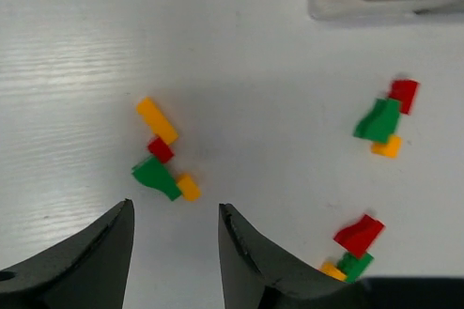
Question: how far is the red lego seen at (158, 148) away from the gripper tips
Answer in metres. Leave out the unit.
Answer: 0.093

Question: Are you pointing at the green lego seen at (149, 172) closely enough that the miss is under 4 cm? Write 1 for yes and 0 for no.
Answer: 0

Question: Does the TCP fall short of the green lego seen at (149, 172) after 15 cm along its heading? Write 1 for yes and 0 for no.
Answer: 0

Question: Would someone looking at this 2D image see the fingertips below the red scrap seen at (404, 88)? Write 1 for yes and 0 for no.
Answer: 1

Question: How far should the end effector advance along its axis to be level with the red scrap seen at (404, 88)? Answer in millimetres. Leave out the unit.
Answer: 127

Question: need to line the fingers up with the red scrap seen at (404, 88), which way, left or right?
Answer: right

